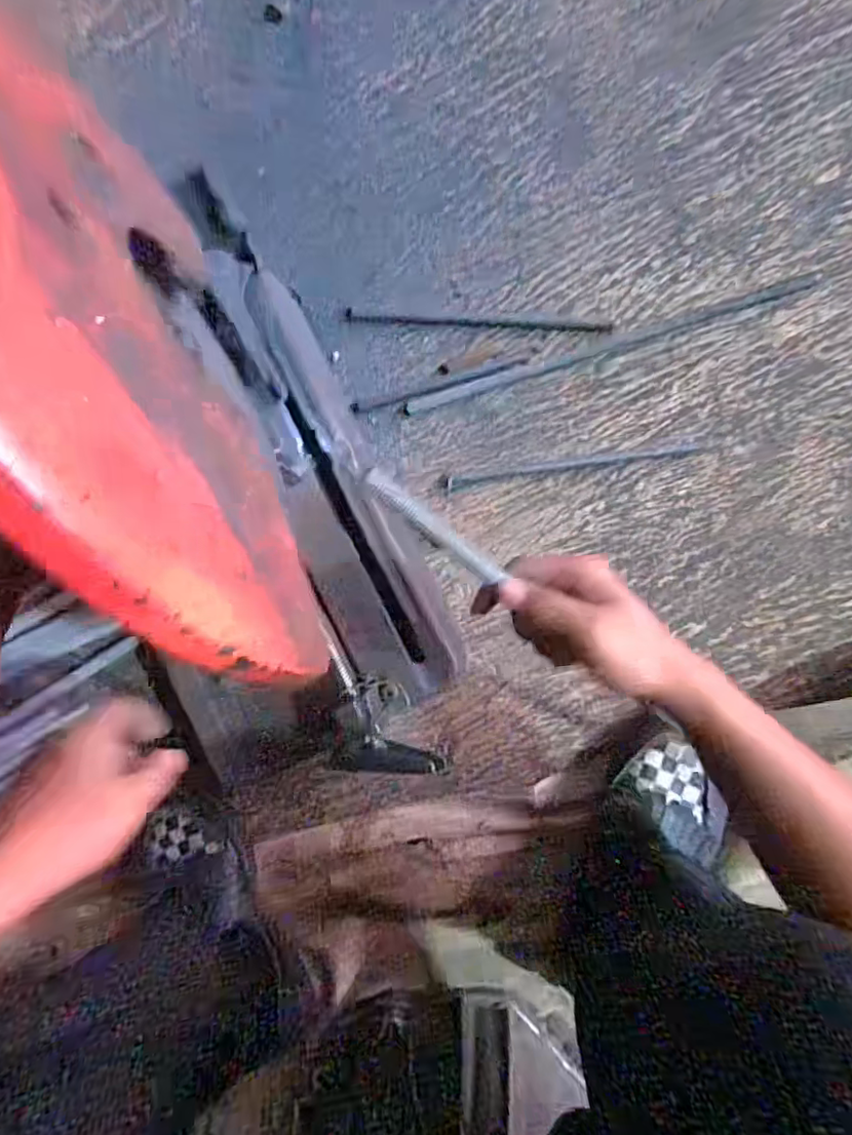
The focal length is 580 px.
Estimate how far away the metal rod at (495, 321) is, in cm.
58.1
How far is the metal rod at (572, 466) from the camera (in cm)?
57.6
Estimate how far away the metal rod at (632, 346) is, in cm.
56.7
